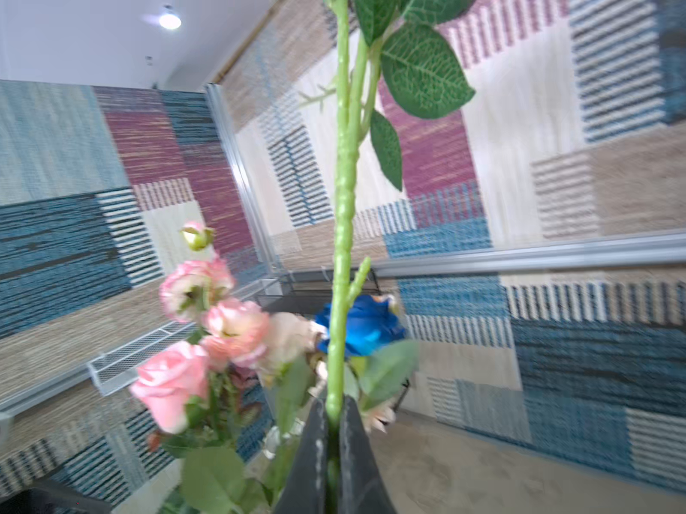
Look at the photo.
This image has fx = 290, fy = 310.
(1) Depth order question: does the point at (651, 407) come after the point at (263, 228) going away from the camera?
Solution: No
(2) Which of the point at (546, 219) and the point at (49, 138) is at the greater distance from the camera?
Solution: point at (49, 138)
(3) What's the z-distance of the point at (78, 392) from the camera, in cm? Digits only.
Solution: 57.1
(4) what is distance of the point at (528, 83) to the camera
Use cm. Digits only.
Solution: 41.6
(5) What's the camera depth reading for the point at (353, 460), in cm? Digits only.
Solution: 6.8
